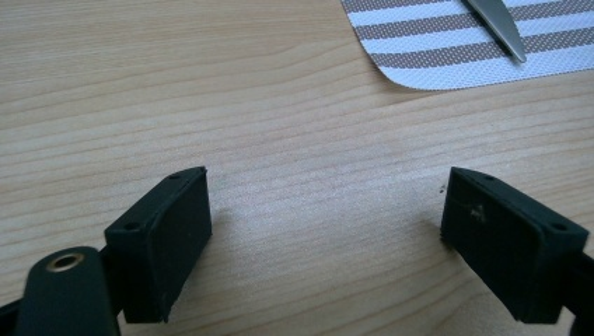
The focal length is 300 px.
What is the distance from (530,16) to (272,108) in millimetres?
146

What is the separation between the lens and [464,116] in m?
0.127

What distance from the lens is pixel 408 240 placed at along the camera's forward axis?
4.03 inches

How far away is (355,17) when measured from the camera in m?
0.154

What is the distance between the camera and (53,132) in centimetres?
11.9

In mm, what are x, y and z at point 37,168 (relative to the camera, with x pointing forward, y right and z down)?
(112, -96, 0)

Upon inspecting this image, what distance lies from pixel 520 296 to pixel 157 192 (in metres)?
0.085

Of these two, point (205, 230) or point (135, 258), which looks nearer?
point (135, 258)

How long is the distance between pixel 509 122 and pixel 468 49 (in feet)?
0.139

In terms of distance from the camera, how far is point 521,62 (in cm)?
13.8

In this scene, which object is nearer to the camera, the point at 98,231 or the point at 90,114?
the point at 98,231

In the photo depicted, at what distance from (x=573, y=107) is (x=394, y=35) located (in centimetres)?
8.3

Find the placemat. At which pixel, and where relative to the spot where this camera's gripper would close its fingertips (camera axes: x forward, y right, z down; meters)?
(447, 48), offset (0.032, 0.062, -0.064)

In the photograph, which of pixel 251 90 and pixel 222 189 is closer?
pixel 222 189

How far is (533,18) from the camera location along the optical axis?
0.156 m

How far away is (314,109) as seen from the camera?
0.417ft

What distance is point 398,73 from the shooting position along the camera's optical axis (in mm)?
134

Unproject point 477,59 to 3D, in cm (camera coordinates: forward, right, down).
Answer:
(14.1, 8.5, -5.1)
